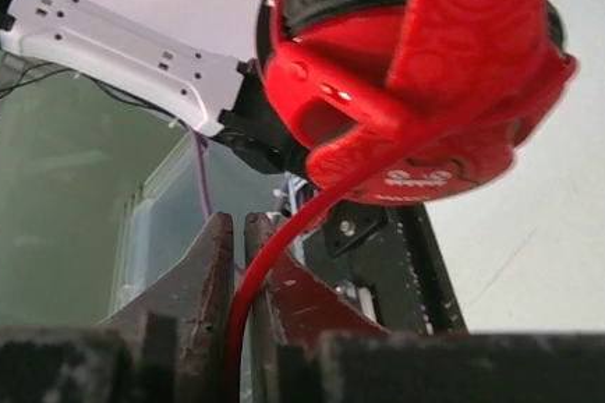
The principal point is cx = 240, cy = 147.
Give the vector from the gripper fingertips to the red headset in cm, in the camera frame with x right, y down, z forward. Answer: (3.8, -4.3, -2.0)
